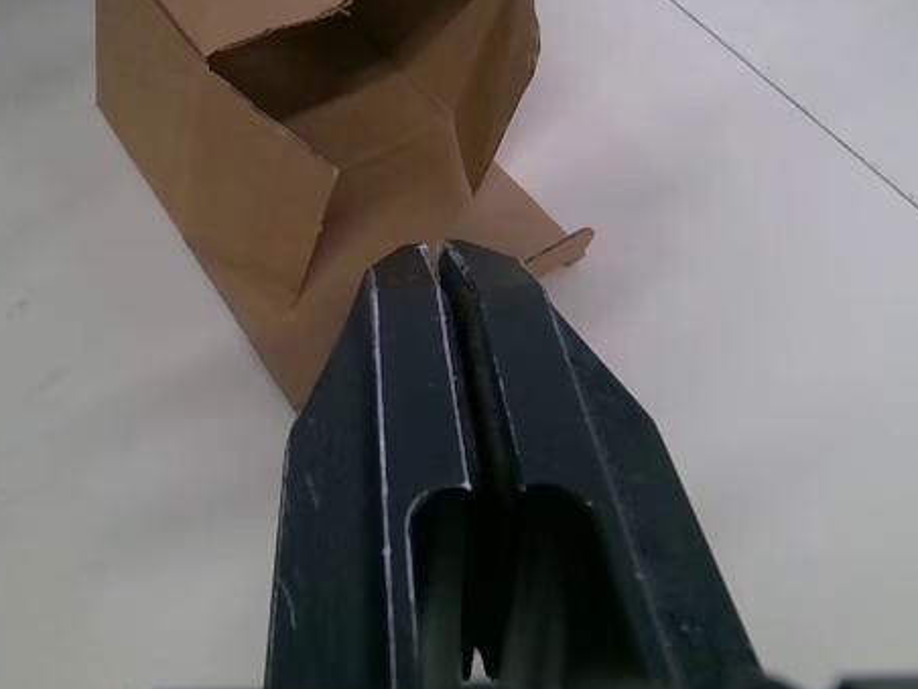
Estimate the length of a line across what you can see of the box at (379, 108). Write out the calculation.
Real span ≈ 12.5 cm
Opposite edges: (143, 173), (532, 66)
Span in the image = sqrt((532 - 143)^2 + (173 - 66)^2) = 403 px
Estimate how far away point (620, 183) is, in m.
0.274
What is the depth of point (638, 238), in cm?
26.0
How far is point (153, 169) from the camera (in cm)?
24.7
